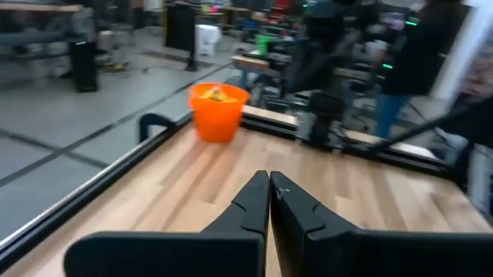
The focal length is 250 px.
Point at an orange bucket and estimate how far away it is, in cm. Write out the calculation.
Position in the image: (216, 114)
Endpoints: (191, 109), (240, 115)
Apparent size = √((240 − 191)² + (115 − 109)²) = 49 px
Physical size ≈ 12.2 cm
Depth = focal length × physical size ÷ apparent size = 250 × 12.2 ÷ 49 = 62.2 cm
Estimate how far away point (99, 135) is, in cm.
220.2
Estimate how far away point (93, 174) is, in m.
1.749
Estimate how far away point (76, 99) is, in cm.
277.6
